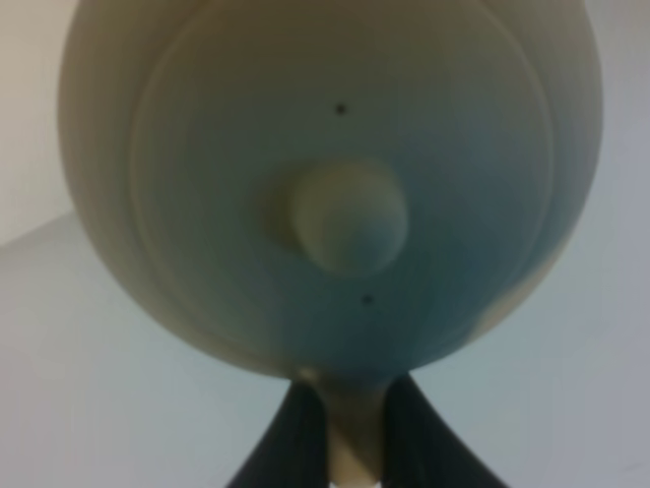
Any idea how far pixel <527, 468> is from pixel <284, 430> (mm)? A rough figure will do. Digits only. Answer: 315
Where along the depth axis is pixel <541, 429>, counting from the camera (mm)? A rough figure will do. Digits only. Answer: 354
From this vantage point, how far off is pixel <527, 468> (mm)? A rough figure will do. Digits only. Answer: 366
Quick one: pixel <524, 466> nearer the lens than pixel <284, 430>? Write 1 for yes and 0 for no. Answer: 0
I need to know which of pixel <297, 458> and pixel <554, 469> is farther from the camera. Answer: pixel <554, 469>
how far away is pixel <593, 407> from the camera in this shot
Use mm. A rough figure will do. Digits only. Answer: 344
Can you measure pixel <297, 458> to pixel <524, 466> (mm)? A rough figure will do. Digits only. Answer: 319
